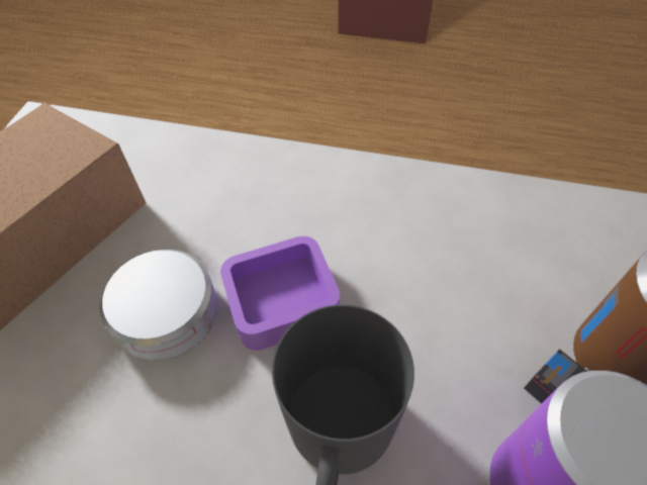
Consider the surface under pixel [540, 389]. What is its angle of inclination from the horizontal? 90°
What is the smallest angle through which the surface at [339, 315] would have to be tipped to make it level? 89°
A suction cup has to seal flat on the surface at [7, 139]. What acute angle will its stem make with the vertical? 0°
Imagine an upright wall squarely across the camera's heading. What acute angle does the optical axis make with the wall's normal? 54°
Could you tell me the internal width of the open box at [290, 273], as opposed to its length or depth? 6 centimetres
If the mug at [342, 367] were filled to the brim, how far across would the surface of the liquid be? 8 centimetres
